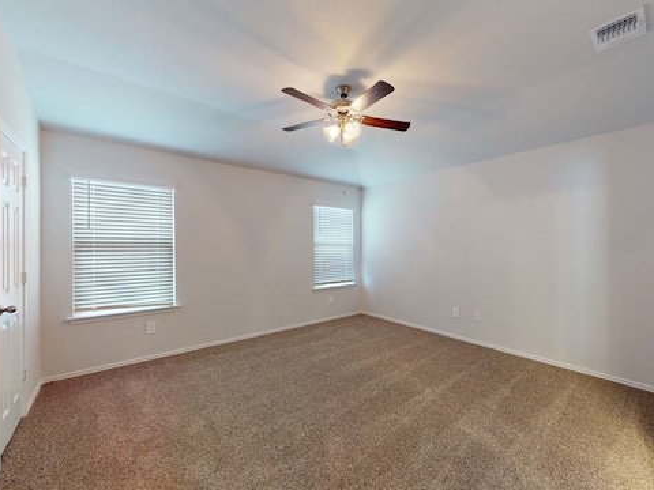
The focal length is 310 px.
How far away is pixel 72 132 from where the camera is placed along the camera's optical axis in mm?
3205

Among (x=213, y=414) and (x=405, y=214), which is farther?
(x=405, y=214)

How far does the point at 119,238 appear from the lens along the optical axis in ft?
11.6

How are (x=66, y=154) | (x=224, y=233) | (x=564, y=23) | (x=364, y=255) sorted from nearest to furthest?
(x=564, y=23) < (x=66, y=154) < (x=224, y=233) < (x=364, y=255)

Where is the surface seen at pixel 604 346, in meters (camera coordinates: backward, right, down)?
(-2.76, 2.66, 0.97)

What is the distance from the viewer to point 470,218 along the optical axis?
12.8 feet

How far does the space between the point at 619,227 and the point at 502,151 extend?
1365 millimetres

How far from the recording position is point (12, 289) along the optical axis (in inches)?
90.0

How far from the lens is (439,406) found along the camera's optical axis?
241 centimetres

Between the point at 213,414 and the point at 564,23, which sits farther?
the point at 213,414

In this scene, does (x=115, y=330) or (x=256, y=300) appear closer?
(x=115, y=330)

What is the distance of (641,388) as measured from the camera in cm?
251

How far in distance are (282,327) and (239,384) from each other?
1.74m

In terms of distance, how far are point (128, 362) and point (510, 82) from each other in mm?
4408

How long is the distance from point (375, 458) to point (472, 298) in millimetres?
2636

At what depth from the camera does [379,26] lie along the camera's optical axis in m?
1.70

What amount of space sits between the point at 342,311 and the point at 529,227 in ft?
10.3

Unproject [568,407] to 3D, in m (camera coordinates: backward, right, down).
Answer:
(-2.31, 1.92, 1.29)

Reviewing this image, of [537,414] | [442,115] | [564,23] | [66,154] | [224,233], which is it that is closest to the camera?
[564,23]

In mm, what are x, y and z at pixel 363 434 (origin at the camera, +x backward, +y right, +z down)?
(-2105, 257, 1292)

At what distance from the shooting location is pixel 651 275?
2486 mm

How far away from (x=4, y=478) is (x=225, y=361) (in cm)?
178

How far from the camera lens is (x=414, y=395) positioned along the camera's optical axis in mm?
2598
